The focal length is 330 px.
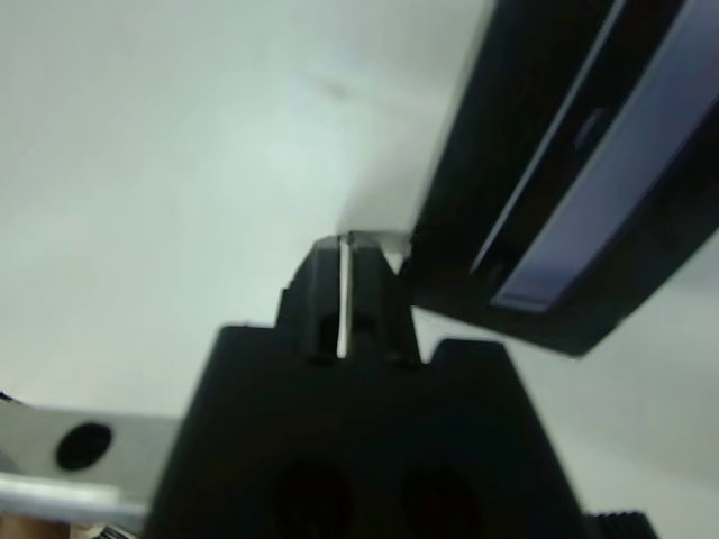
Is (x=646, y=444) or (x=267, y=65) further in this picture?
(x=646, y=444)

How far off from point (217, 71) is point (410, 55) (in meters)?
0.06

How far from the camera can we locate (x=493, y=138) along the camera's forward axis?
0.09 m

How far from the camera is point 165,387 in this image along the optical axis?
25.2 cm

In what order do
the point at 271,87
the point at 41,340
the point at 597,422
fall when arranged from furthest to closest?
the point at 41,340 → the point at 597,422 → the point at 271,87

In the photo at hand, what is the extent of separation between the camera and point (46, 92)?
11.4 cm

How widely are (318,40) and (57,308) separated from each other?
0.792ft

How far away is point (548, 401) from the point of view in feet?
0.47

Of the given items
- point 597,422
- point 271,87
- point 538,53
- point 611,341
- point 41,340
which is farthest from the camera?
point 41,340

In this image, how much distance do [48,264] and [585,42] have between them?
9.94 inches

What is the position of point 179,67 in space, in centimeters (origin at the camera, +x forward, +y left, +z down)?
(9.8, 4.9, -6.1)

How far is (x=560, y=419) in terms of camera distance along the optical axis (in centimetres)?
15.1

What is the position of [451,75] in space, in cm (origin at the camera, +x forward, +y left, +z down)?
(8.1, -2.7, -4.8)

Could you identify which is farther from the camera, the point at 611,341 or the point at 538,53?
the point at 611,341

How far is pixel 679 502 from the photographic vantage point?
0.560ft

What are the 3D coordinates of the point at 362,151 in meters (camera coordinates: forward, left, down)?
(0.100, -0.006, -0.037)

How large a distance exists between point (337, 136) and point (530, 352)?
10.8cm

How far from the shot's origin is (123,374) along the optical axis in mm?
259

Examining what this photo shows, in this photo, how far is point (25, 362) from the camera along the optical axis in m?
0.31

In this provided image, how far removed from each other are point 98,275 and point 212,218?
0.320ft

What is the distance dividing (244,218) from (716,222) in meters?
0.14

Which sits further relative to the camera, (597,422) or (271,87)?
(597,422)

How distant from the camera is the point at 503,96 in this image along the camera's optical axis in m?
0.08
